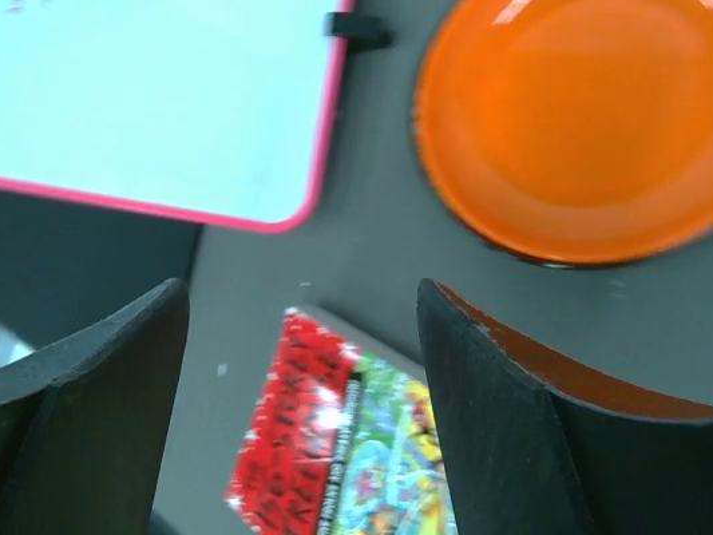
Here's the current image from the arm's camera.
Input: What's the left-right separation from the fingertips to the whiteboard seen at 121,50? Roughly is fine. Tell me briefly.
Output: 0.11 m to the left or so.
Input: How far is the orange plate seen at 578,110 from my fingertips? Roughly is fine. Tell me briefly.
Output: About 0.16 m.
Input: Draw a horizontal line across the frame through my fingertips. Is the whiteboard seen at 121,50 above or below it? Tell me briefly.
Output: In the frame, the whiteboard seen at 121,50 is above the fingertips.
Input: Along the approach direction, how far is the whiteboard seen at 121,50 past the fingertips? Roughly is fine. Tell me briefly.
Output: 0.18 m from the fingertips.
